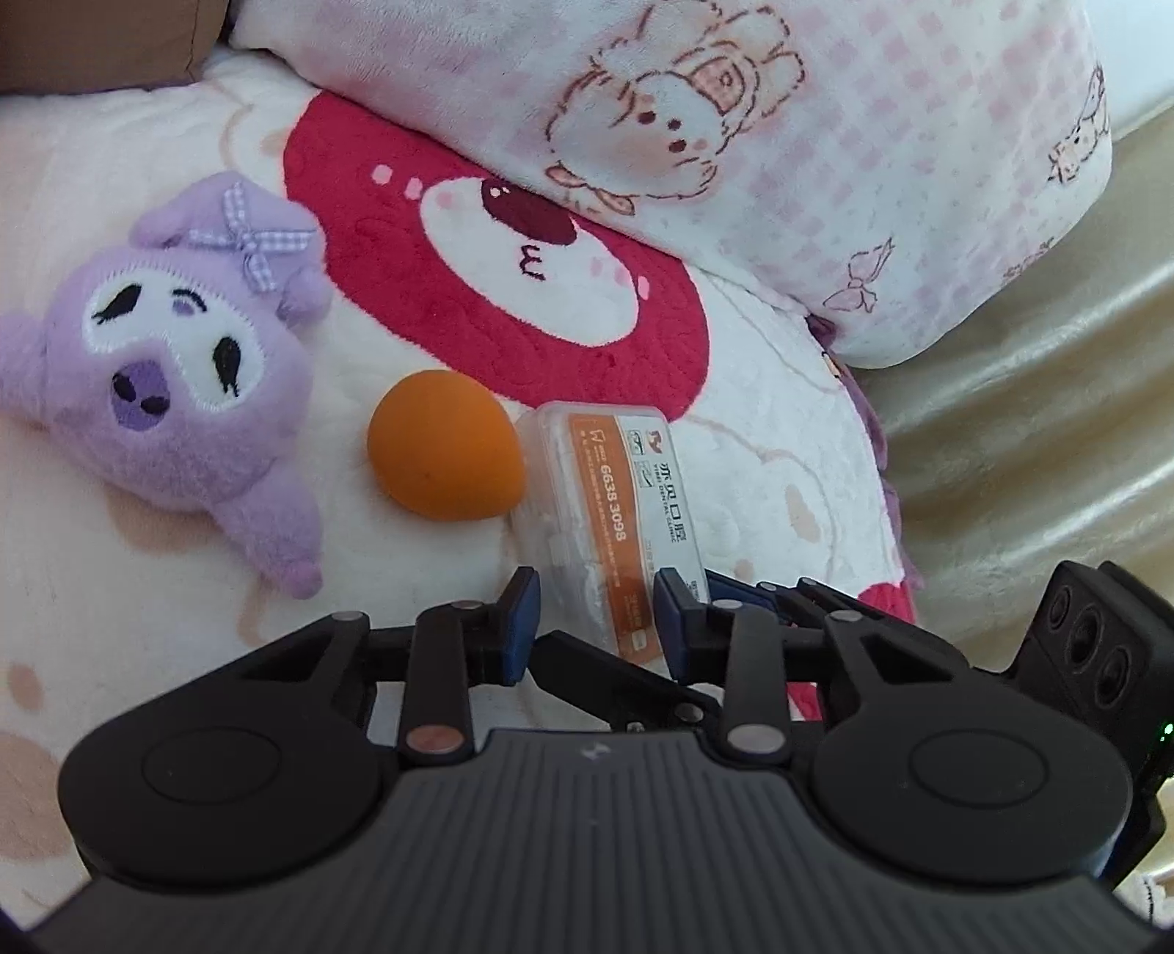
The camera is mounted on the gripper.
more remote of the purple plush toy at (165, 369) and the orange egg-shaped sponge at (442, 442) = orange egg-shaped sponge
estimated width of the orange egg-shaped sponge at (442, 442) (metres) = 0.043
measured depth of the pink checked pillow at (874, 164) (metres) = 0.261
